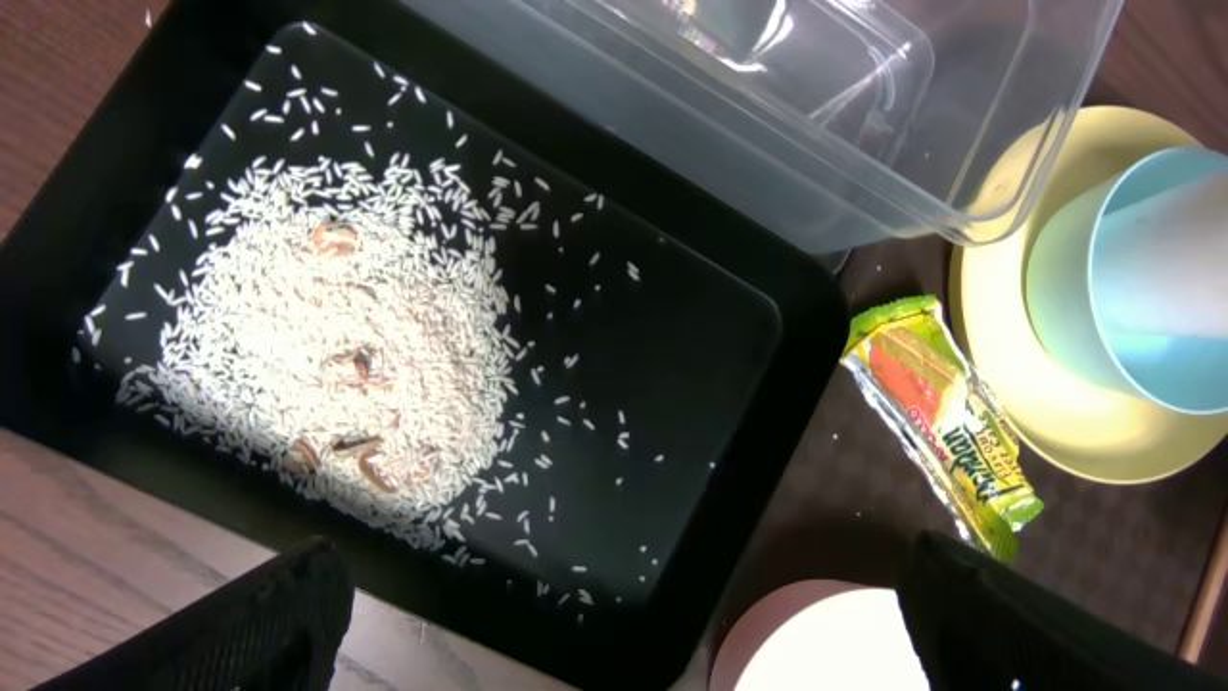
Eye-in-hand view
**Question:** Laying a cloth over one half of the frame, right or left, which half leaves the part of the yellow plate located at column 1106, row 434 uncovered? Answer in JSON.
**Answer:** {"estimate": "left"}

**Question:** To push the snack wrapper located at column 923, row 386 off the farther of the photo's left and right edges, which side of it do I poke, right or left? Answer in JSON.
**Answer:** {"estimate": "right"}

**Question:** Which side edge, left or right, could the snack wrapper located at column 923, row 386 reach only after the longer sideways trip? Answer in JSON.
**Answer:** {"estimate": "left"}

